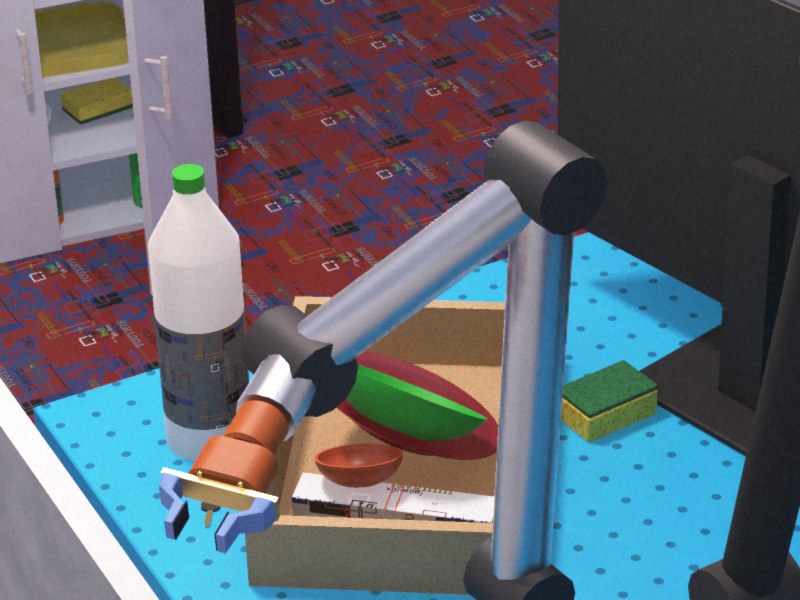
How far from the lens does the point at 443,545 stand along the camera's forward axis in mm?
2343

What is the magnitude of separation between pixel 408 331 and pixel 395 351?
0.097 ft

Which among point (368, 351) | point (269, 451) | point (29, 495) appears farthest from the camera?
point (368, 351)

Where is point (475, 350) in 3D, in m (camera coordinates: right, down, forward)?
(0.079, 0.053, 2.666)

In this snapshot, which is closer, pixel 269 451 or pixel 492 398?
pixel 269 451

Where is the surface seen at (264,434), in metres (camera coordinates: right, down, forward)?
(-0.105, 0.104, 1.980)

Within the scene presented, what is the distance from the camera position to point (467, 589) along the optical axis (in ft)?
7.207

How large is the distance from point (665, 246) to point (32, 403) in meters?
1.460

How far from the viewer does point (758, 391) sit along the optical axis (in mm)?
2568

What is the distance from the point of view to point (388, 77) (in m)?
4.641

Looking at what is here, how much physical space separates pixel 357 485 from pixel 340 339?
0.416 metres

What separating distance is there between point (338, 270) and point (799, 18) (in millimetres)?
1821

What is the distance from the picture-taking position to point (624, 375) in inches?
102.24

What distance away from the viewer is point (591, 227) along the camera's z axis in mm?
2713

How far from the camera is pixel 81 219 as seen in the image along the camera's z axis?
423.0 cm

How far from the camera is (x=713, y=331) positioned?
2.707 meters

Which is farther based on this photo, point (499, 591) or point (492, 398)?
point (492, 398)
